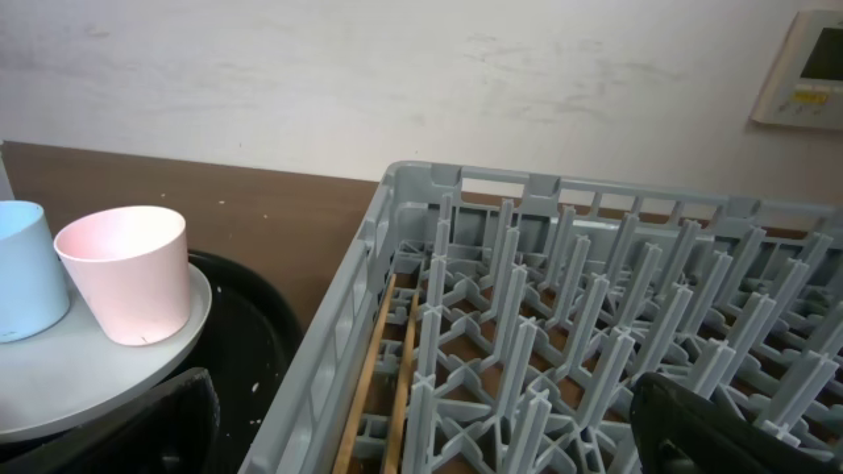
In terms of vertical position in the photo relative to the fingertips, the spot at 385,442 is further down.
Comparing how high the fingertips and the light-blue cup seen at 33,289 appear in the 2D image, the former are lower.
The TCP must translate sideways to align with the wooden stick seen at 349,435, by 40 mm to the left.
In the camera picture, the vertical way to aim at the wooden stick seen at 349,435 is down.
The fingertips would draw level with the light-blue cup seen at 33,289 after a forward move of 188 mm.
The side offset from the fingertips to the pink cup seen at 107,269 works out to 195 mm to the left.
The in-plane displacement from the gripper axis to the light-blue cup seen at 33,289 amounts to 278 mm to the left and 91 mm down.
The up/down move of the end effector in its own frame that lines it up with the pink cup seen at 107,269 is 58 mm down.
